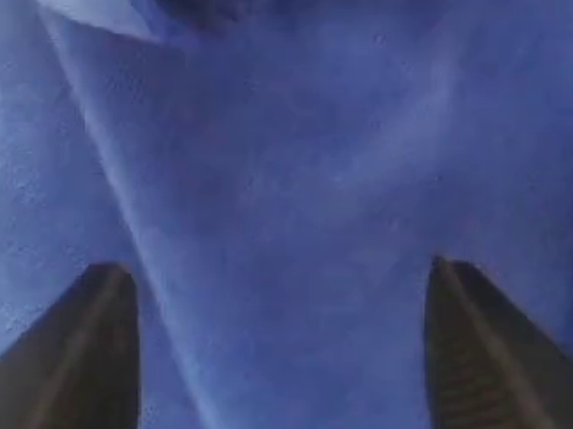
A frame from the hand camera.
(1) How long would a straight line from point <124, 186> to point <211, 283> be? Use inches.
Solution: 1.0 inches
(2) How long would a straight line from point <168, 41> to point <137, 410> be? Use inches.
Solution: 2.7 inches
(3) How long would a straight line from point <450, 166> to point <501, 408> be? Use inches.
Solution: 2.9 inches
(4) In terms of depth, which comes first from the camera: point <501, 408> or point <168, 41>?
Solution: point <501, 408>
